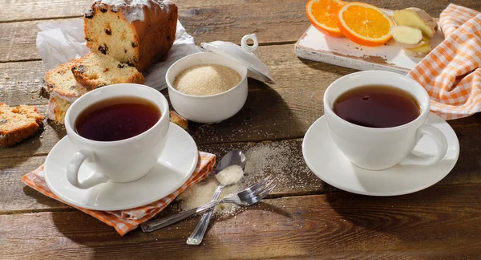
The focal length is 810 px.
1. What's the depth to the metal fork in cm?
77.3
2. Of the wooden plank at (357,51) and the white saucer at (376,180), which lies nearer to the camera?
white saucer
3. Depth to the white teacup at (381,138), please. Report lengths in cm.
73.3
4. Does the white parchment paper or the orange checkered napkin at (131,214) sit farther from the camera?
white parchment paper
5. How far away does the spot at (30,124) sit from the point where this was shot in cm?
89.1
